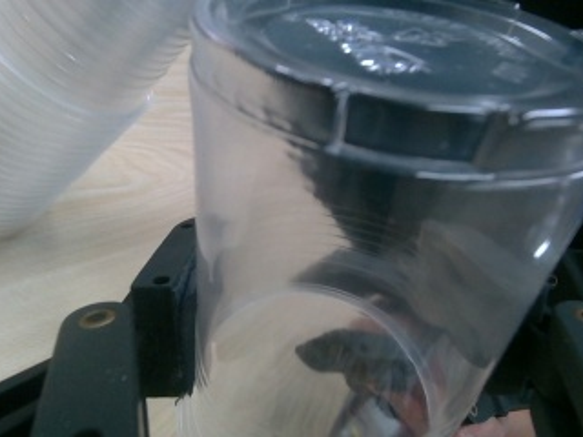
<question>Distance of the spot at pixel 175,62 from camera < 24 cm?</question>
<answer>nope</answer>
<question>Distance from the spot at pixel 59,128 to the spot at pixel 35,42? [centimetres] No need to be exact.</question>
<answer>3 cm</answer>
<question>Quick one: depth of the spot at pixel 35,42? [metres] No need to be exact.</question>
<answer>0.12 m</answer>
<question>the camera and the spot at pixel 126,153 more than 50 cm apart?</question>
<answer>nope</answer>
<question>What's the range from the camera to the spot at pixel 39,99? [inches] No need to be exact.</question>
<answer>5 in</answer>
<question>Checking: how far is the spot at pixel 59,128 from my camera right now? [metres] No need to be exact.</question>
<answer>0.14 m</answer>
